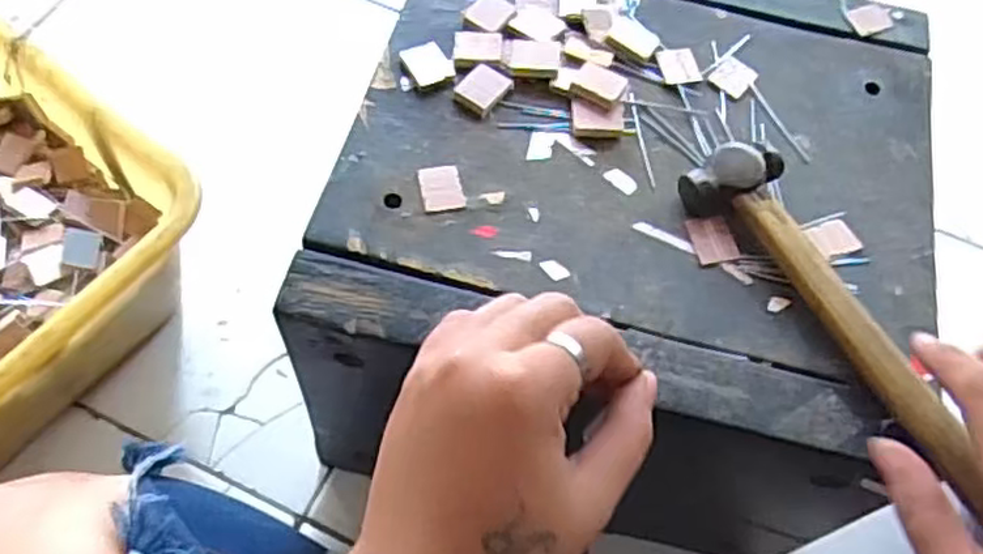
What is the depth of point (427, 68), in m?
0.413
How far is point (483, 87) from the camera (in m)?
0.406
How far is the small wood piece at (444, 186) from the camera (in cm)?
38.6
